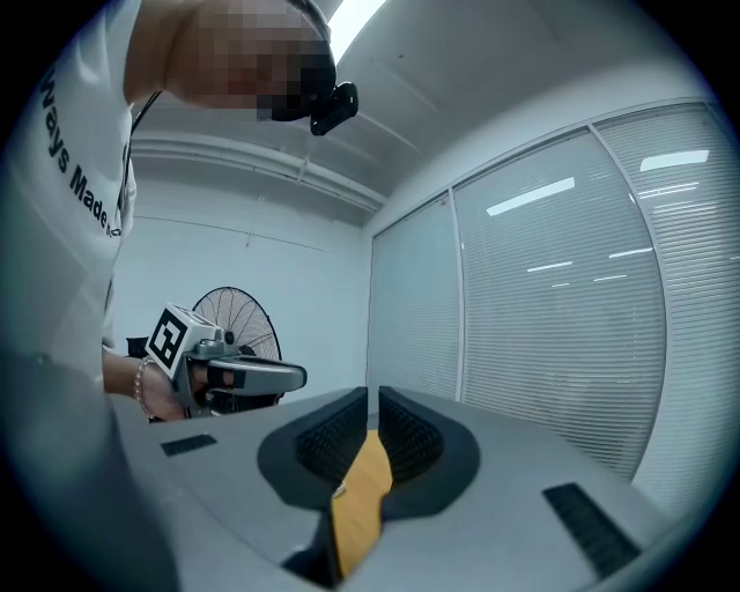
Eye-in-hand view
[request] Give me the depth of the spot at 458,347. Round it.
[reply] ~105 cm
[request] How far off is the spot at 303,141 from whoever took this picture? Round it.
[reply] ~186 cm
[request] Ranking the spot at 470,205 and the spot at 261,416 by distance from the camera, which comes out farther?
[reply] the spot at 470,205
[request] What's the depth to the spot at 286,323? Round it.
[reply] ~169 cm
[request] I wonder if the spot at 295,370 is further away from the camera than the spot at 486,335.
[reply] no
[request] how far apart the spot at 470,205 and the spot at 295,370
Round it.
[reply] ~142 cm
[request] Measure the straight-line distance from the spot at 286,323 to the spot at 486,335. Round it.
[reply] ~174 cm
